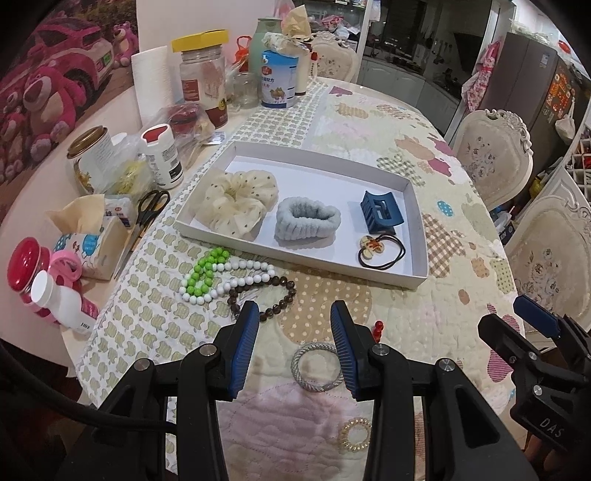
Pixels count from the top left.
straight-line distance the surface at (391, 345) to the surface at (242, 230) ... 22.7 cm
lens-to-surface at (391, 345) distance ... 23.5 cm
more distant: the surface at (337, 212) or the surface at (439, 242) ... The surface at (439, 242)
